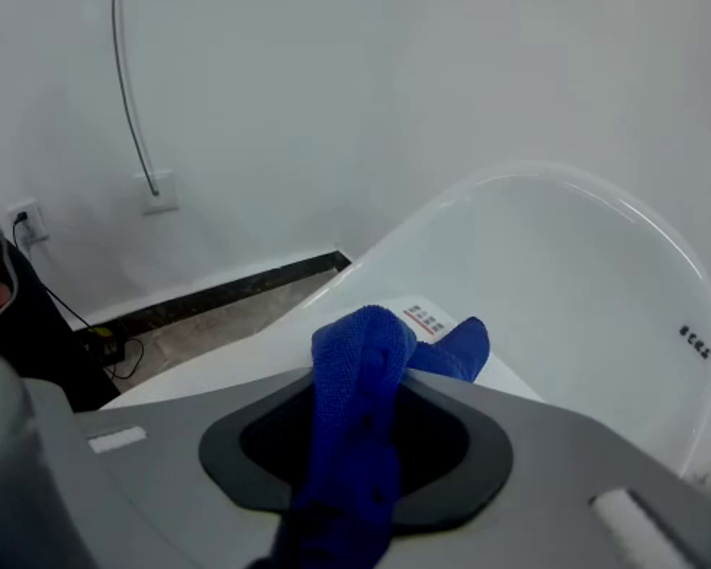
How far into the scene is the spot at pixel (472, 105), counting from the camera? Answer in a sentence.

The camera is 34.7 cm from the spot at pixel (472, 105).

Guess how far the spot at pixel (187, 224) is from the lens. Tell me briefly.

Depth: 48.0 cm.

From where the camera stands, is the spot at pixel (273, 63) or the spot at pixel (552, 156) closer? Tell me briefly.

Going with the spot at pixel (552, 156).

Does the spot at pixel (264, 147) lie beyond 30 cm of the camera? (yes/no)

Yes.

